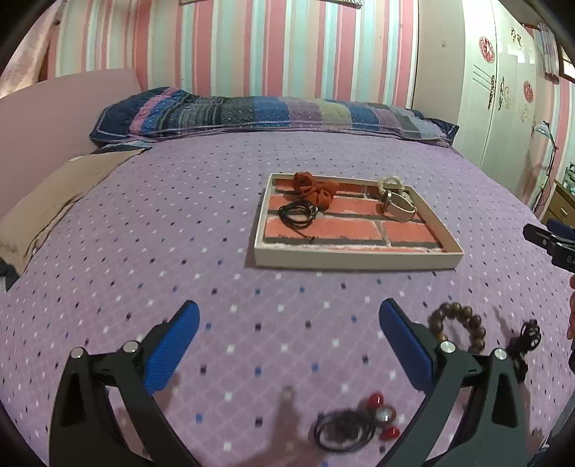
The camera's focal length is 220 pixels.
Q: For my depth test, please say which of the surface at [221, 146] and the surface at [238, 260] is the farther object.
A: The surface at [221, 146]
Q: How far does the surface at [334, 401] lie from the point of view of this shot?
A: About 15.6 cm
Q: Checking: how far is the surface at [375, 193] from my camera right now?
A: About 47.3 cm
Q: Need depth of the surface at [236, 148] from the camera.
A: About 73.2 cm
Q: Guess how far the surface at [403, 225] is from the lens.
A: About 38.6 cm
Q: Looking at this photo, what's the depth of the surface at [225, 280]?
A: About 27.0 cm
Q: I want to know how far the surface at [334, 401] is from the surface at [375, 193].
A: About 43.2 cm
